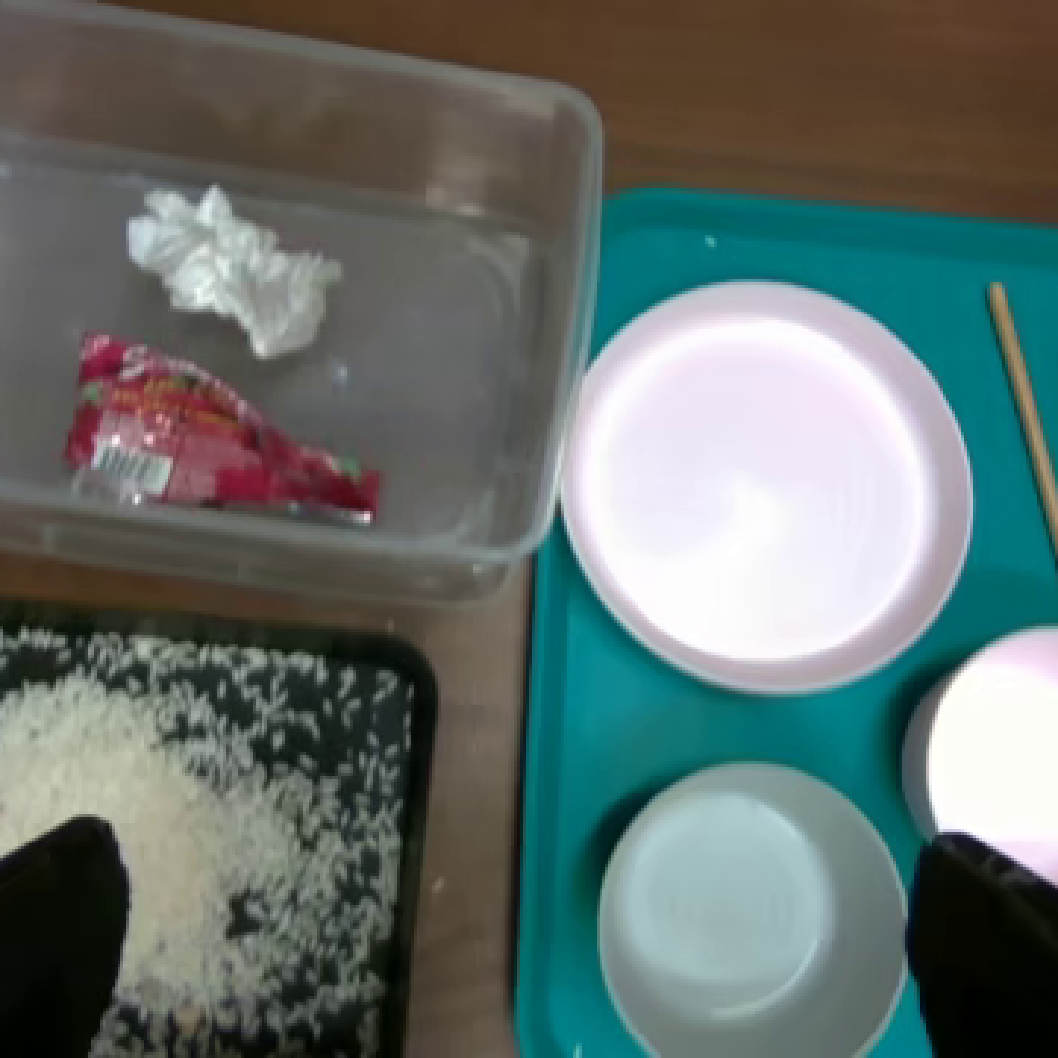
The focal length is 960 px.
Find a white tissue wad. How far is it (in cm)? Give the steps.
Location: (216, 260)
Edges: (145, 215), (319, 325)
Apparent size = sqrt((319 - 145)^2 + (325 - 215)^2) = 206 px
Actual size: about 8.5 cm
Distance from the camera = focal length * actual size / apparent size = 960 * 8.5 / 206 = 39.6 cm
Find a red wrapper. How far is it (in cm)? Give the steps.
Location: (171, 439)
Edges: (76, 409), (376, 483)
Apparent size = sqrt((376 - 76)^2 + (483 - 409)^2) = 309 px
Actual size: about 12.7 cm
Distance from the camera = focal length * actual size / apparent size = 960 * 12.7 / 309 = 39.5 cm
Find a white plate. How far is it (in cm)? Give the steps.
Location: (765, 501)
Edges: (721, 683), (818, 296)
Apparent size = sqrt((818 - 721)^2 + (683 - 296)^2) = 399 px
Actual size: about 18.3 cm
Distance from the camera = focal length * actual size / apparent size = 960 * 18.3 / 399 = 44.0 cm
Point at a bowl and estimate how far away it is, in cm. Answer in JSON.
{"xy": [1053, 762], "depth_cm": 41.4}
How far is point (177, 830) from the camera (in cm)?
38.9
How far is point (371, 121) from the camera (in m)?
0.389
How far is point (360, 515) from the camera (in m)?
0.404
